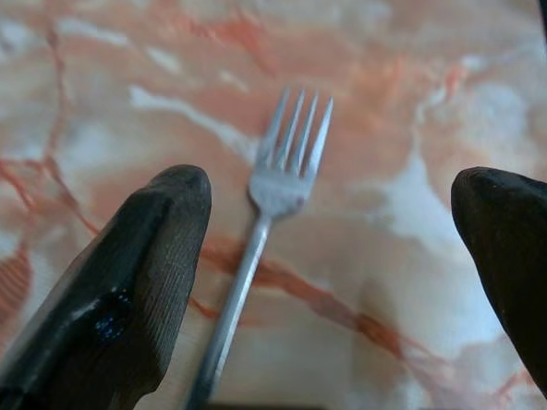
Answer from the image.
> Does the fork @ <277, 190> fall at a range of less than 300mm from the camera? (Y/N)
Y.
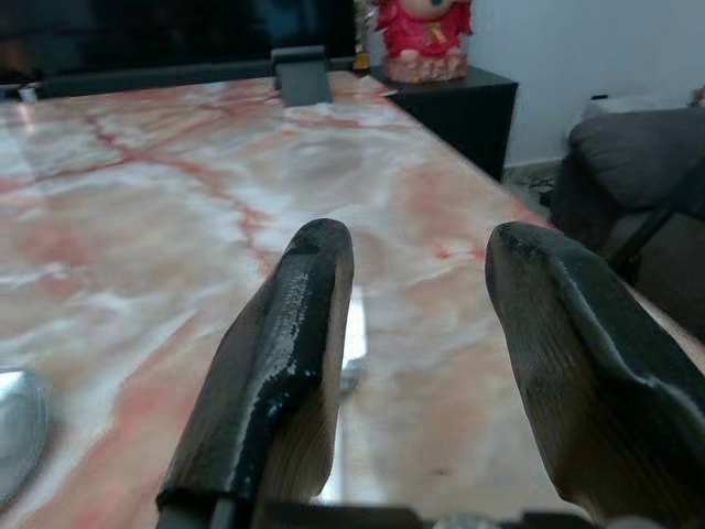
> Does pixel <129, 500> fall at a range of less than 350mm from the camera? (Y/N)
Y.
